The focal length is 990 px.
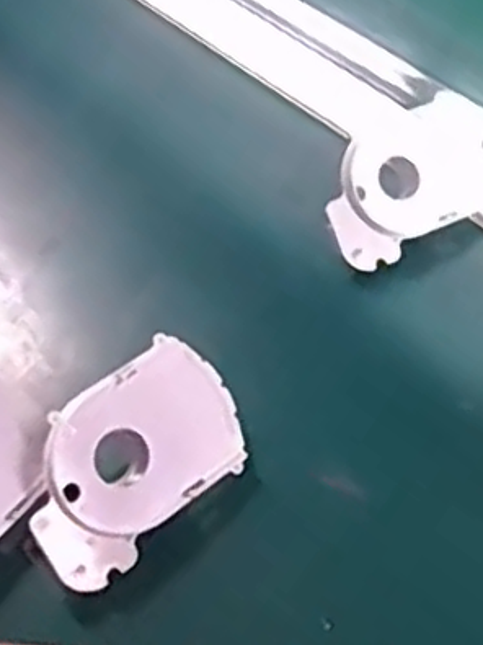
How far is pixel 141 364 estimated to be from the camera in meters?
0.45

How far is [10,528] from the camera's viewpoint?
17.91 inches

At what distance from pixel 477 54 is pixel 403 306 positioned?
1498mm

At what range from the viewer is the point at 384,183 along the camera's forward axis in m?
0.53

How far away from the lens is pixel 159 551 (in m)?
0.44

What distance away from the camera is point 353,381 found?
19.27 inches

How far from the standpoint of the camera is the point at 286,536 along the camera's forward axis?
44.8 cm

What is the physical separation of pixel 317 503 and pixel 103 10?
0.38 m

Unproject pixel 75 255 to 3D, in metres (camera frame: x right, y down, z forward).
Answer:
(-0.089, -0.038, 0.552)

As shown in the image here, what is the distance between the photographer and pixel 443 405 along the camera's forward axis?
1.557 feet

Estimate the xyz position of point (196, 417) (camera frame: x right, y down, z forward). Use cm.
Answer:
(-1.9, 4.1, 45.9)

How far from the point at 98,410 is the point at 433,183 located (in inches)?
8.46

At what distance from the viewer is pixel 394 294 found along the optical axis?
51.2 cm

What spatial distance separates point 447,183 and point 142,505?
23.0cm

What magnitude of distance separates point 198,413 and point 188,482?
3.0 cm

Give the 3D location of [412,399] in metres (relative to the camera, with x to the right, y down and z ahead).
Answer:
(0.082, 0.036, 0.479)

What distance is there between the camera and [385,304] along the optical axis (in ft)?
1.67
